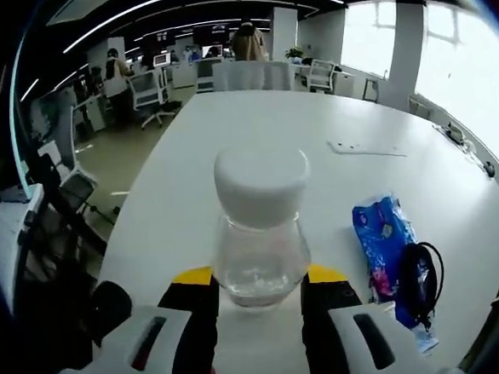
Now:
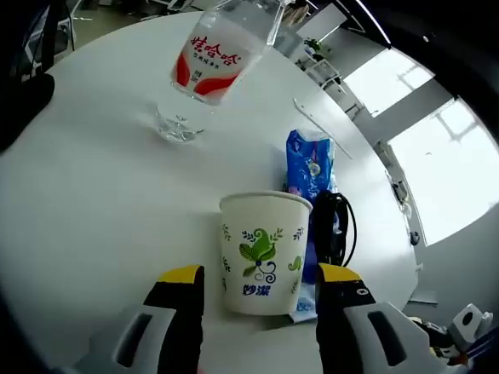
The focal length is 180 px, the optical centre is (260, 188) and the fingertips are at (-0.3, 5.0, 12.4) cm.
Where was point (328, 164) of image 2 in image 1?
[397, 220]
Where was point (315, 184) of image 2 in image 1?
[393, 243]
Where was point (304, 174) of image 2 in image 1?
[380, 241]
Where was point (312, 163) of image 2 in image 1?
[383, 226]
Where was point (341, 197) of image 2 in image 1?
[420, 244]
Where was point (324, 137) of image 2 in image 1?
[383, 194]
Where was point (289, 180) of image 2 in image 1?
[369, 258]
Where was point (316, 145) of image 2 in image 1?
[379, 206]
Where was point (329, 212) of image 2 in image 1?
[411, 272]
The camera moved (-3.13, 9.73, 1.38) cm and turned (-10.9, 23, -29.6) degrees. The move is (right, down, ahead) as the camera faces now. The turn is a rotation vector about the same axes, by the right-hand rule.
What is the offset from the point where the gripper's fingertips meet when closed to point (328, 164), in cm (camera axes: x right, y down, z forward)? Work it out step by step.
In image 1: (397, 220)
Lens distortion: too large to triangulate
Depth: about 24.1 cm
Right of the camera: about 9.7 cm
Down from the camera: about -3.3 cm
Offset = (right, down, depth) - fingertips = (9.7, -3.3, 24.1) - (-0.3, 5.0, 12.4) = (10.0, -8.3, 11.7) cm
Would closing now pinch that exact spot? no
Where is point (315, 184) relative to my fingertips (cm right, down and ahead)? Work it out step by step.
In image 1: (393, 243)
Lens distortion: too large to triangulate
Depth: about 22.4 cm
Right of the camera: about 7.1 cm
Down from the camera: about -0.5 cm
Offset = (right, down, depth) - fingertips = (7.1, -0.5, 22.4) - (-0.3, 5.0, 12.4) = (7.4, -5.5, 10.0) cm
Would closing now pinch that exact spot? no
